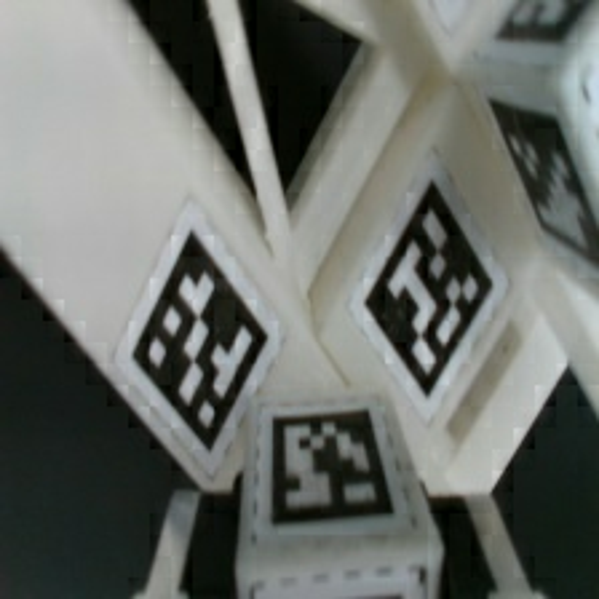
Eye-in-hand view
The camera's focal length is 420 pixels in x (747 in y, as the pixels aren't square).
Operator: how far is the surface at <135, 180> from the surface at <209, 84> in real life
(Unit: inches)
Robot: about 3.5in
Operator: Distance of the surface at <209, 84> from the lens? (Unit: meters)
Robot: about 0.162m
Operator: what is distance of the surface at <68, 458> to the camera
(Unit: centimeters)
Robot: about 19.5cm
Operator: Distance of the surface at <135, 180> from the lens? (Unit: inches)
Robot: about 3.2in
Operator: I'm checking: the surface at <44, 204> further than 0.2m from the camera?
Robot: no
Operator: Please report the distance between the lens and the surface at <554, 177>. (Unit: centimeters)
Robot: about 6.9cm
